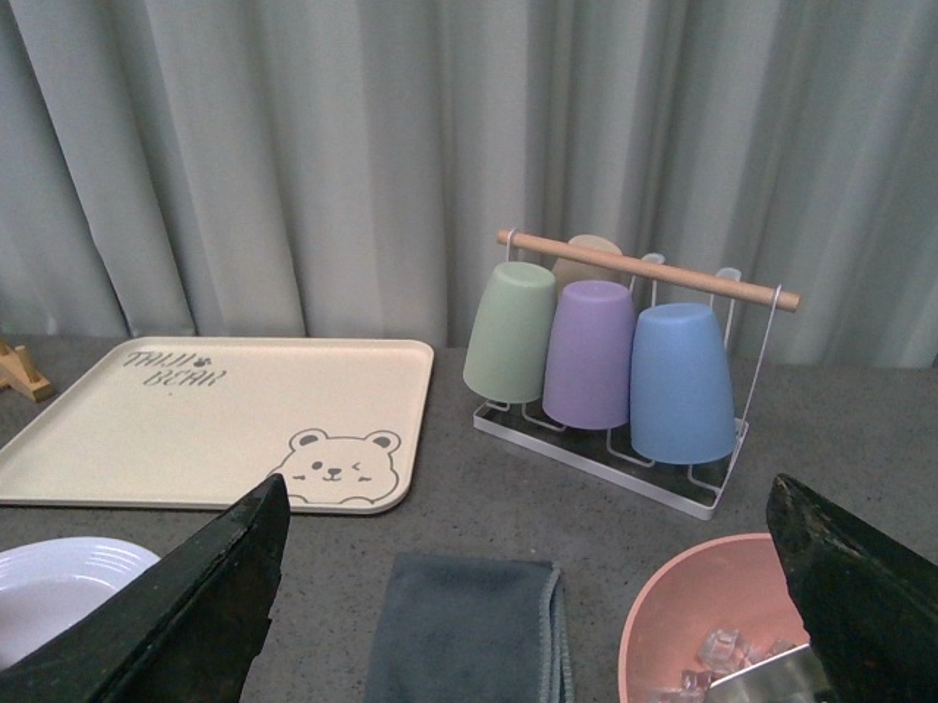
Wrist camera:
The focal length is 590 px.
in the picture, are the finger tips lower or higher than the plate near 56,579 higher
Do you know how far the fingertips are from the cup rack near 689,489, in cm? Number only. 43.2
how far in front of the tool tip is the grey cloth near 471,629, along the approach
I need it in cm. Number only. 16.2
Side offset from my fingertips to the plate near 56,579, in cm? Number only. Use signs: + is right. -28.6
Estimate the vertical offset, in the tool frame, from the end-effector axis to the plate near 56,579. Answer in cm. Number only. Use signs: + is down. 25.2
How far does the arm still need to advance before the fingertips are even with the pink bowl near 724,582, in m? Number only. 0.146
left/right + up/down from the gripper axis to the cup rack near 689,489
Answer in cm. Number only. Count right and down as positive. [17.4, 26.8]
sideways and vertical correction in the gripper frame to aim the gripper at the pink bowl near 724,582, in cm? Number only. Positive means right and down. [13.6, 20.5]
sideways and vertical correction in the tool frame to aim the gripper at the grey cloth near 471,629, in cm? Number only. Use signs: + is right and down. [-0.8, 27.0]
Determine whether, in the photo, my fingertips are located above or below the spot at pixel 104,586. above
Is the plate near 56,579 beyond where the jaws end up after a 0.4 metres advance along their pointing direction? no
